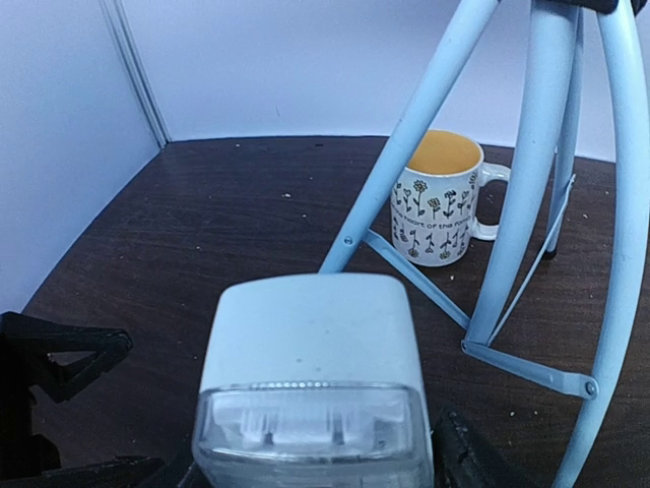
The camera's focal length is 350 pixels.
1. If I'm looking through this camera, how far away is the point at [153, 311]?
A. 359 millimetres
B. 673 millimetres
A.
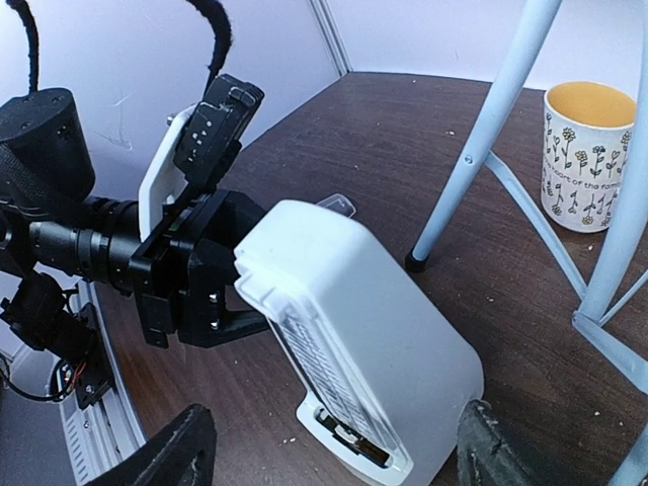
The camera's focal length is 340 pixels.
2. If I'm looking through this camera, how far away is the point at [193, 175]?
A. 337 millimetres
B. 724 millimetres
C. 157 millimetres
C.
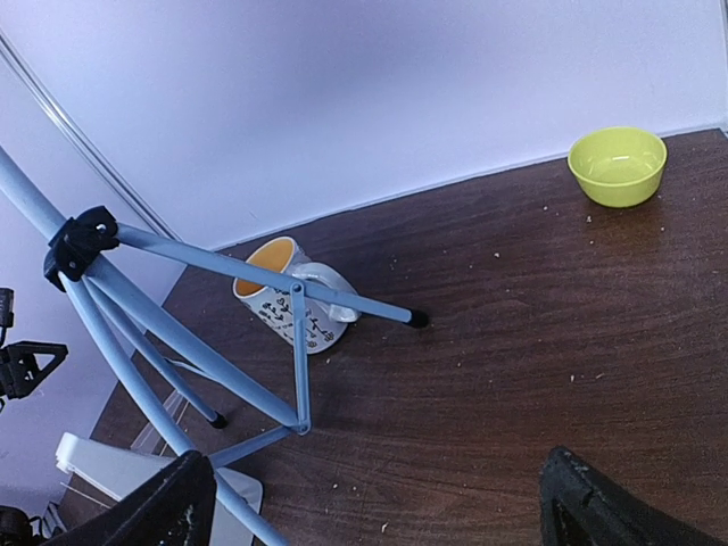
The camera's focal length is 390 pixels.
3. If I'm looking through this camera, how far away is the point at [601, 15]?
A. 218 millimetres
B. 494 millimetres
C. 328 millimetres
C.
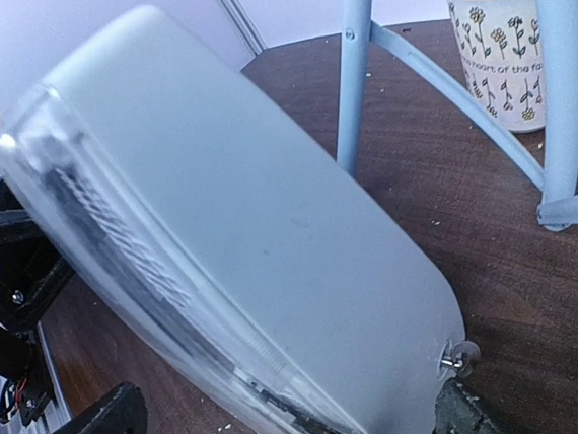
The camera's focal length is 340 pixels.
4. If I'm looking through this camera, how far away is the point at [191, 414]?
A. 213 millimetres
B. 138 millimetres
A.
